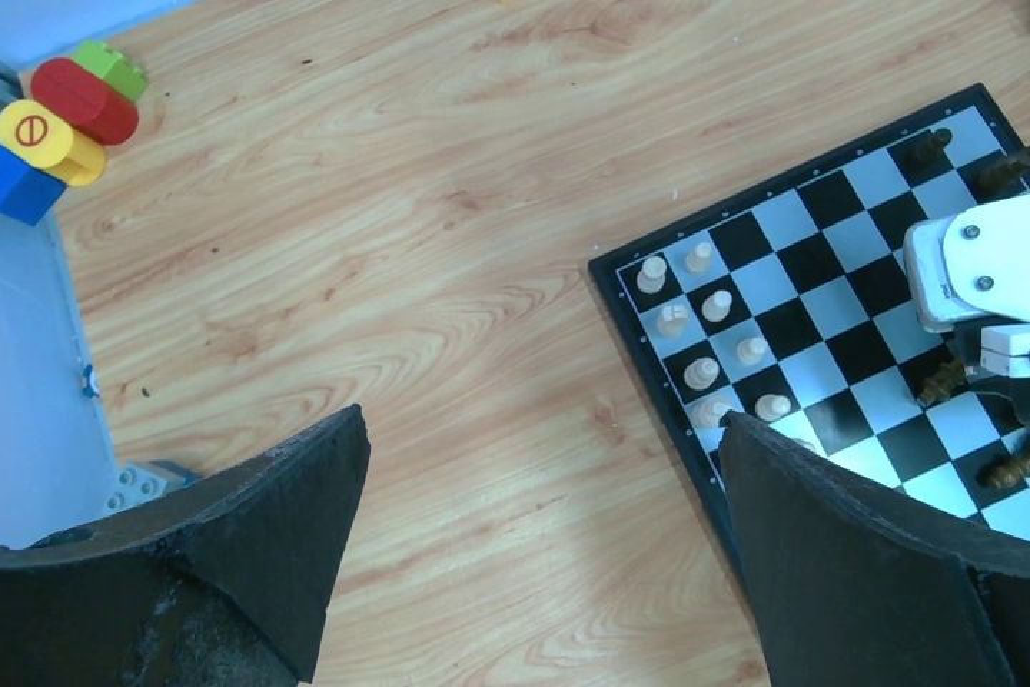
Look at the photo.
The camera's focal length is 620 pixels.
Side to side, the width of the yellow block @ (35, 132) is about 0.037 m.
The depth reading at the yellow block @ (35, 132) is 0.429 m.
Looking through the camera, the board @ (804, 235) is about 0.392 m away.
